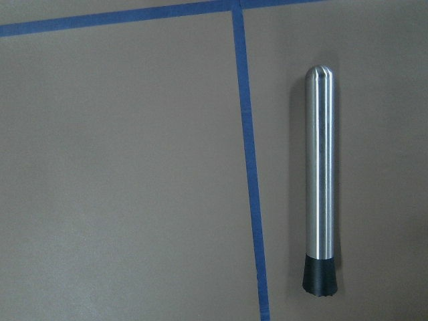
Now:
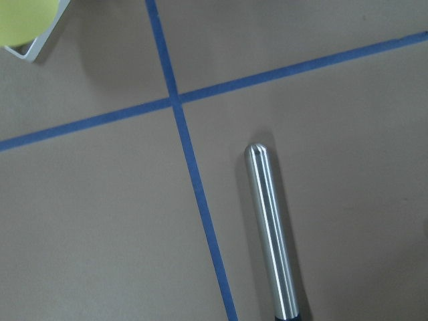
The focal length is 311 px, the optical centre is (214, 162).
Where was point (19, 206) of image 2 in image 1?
[44, 101]
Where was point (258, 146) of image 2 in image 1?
[324, 68]
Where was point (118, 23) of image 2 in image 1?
out of view
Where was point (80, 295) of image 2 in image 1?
[102, 208]
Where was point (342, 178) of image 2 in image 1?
[403, 121]
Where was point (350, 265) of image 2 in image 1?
[393, 215]
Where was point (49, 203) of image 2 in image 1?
[78, 102]
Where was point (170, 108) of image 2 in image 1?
[229, 12]
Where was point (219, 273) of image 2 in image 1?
[253, 205]
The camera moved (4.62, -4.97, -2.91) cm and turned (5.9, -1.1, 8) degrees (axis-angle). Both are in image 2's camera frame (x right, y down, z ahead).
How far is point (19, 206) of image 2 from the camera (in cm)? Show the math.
Same point in image 1: (44, 101)
Lens distortion: small
Without the rotation = (44, 101) rotated by (-5.9, 1.1, -8) degrees = (49, 157)
Shift in y = 157 − 206 = -49 px
Pixels from centre = 157 − 162 = -5 px
Depth = (focal length × move down − pixels from centre × move ahead) / shift = (311 × (-4.97) − (-5) × (-2.91)) / (-49) = (-1545.67 − 14.55) / (-49) = -1560.22 / (-49) = 31.8 cm
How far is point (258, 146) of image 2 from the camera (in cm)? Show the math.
Same point in image 1: (324, 68)
Lens distortion: small
Without the rotation = (324, 68) rotated by (-5.9, 1.1, -8) degrees = (316, 87)
Shift in y = 87 − 146 = -59 px
Pixels from centre = 87 − 162 = -75 px
Depth = (focal length × move down − pixels from centre × move ahead) / shift = (311 × (-4.97) − (-75) × (-2.91)) / (-59) = (-1545.67 − 218.25) / (-59) = -1763.92 / (-59) = 29.9 cm
